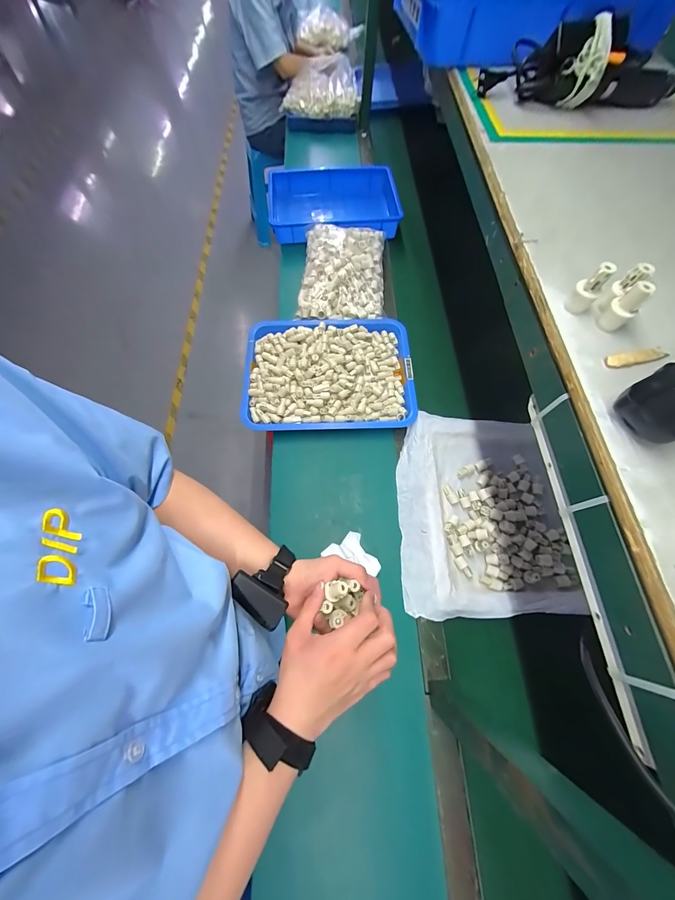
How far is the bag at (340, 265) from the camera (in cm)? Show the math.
Edge pixels: (334, 224), (334, 319)
Real size: about 27.6 cm
Size in the image = 319 - 224 = 95 px
Focal length: about 310 px
Distance = focal length * real size / size in the image = 310 * 27.6 / 95 = 90.1 cm
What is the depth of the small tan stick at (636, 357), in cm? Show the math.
Edge pixels: (604, 363), (669, 353)
Real size: about 6.2 cm
Size in the image = sqrt((669 - 604)^2 + (363 - 353)^2) = 66 px
Distance = focal length * real size / size in the image = 310 * 6.2 / 66 = 29.1 cm
